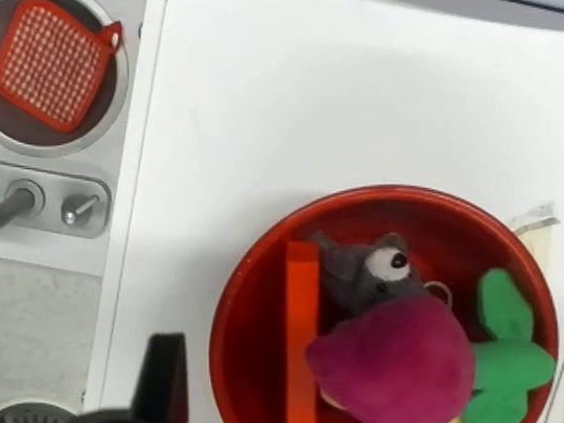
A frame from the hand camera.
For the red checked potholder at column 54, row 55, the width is 10.6 centimeters.
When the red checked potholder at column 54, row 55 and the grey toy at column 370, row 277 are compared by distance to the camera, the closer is the grey toy.
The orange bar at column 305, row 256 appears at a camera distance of 34.5 centimeters.
